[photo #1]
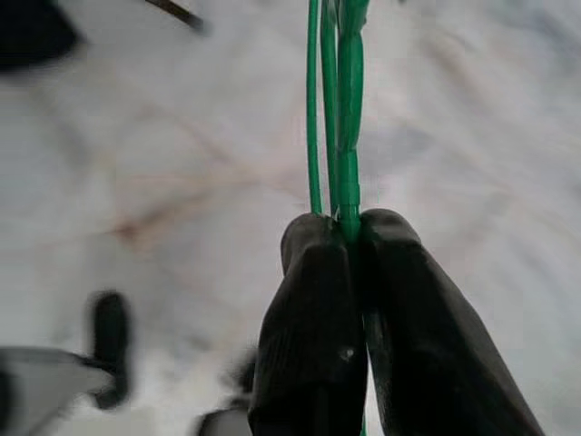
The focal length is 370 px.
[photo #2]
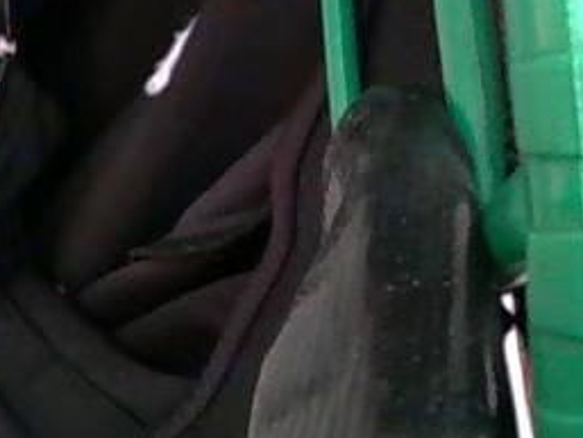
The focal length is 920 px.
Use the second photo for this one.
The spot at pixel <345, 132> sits 86mm from the camera.
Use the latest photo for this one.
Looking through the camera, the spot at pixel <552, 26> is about 62mm away.
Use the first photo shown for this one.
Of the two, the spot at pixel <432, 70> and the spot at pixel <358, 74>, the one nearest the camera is the spot at pixel <358, 74>.
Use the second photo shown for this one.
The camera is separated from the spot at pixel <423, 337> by 62mm.
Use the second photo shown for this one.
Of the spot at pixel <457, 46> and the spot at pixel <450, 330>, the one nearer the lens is the spot at pixel <450, 330>.
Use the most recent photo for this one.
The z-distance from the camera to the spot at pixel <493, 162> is 77mm.
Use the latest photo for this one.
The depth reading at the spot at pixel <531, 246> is 62mm.
